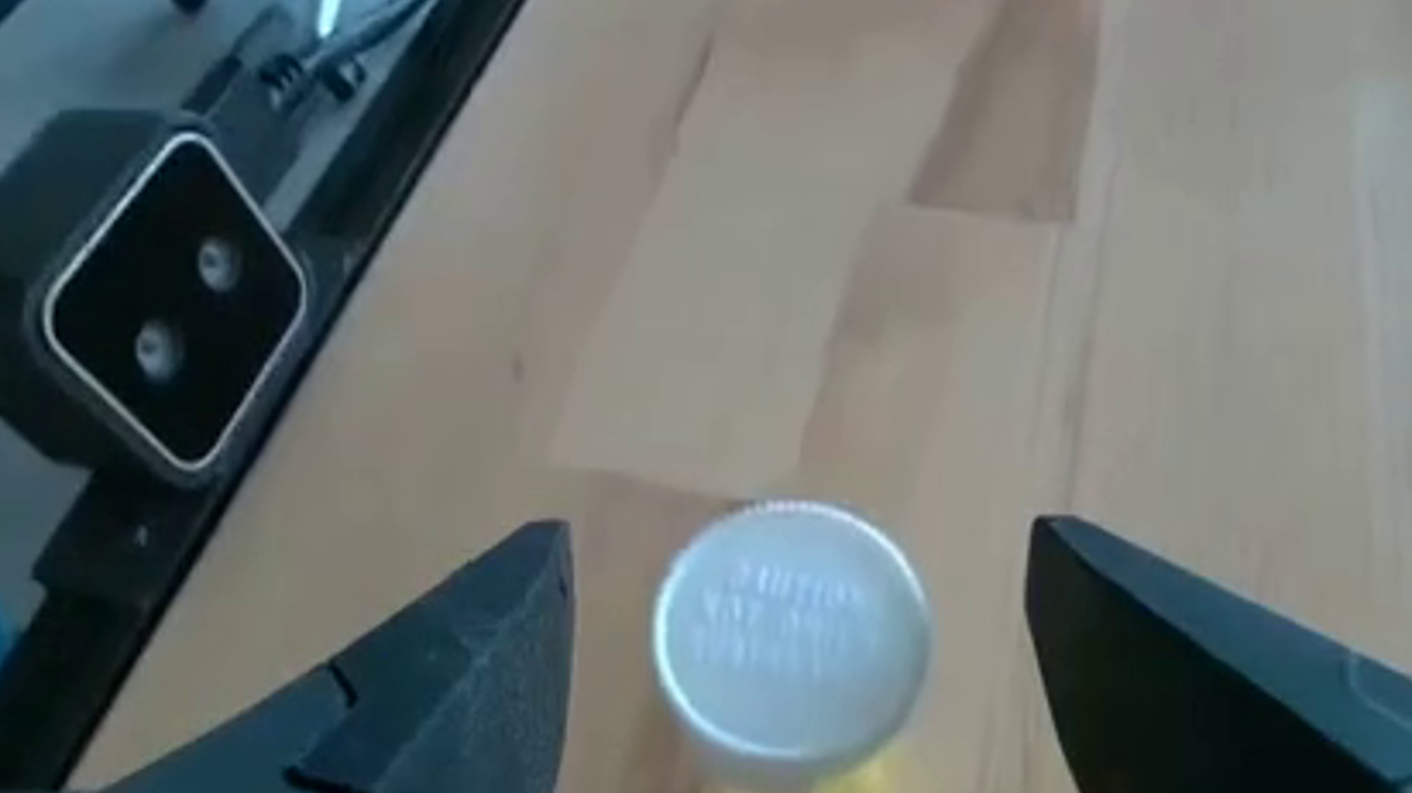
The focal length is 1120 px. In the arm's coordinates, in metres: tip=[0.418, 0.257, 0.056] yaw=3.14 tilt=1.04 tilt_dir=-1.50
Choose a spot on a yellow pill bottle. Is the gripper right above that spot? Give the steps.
Yellow pill bottle: at (795, 626)
Where the gripper would land: (820, 560)
Error right in the picture: about -0.003 m
Error up in the picture: about -0.007 m
Picture right, in the arm's axes = (cos(yaw), sin(yaw)) = (cos(3.14), sin(3.14)) = (-1.000, 0.002)
Picture up, in the arm's axes = (-sin(yaw), cos(yaw)) = (-0.002, -1.000)
Move = error right * picture right + error up * picture up = -0.003 * (-1.000, 0.002) + (-0.007) * (-0.002, -1.000) = (0.003, 0.007) m
Goal = tip + move = (0.418, 0.257) + (0.003, 0.007) = (0.421, 0.264) m
Length of the move = sqrt(0.003^2 + 0.007^2) = 0.008 m
Lined up (within 0.02 m)? 0.008 < 0.02, so yes
